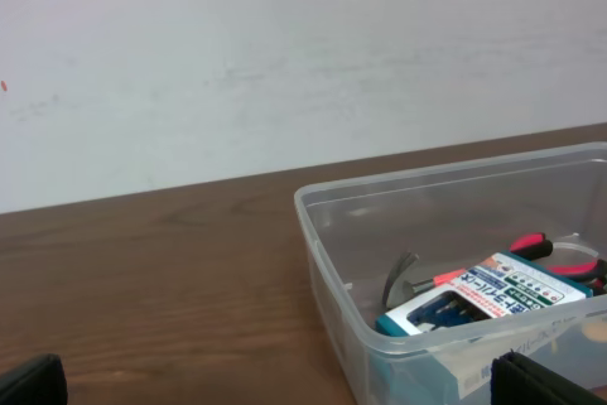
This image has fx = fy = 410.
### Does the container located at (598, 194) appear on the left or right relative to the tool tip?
Right

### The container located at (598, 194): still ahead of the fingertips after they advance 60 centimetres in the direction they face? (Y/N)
N

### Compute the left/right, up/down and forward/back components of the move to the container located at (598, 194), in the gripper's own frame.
Right 28.9 centimetres, down 6.8 centimetres and forward 28.7 centimetres

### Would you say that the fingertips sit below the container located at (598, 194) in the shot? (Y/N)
Y

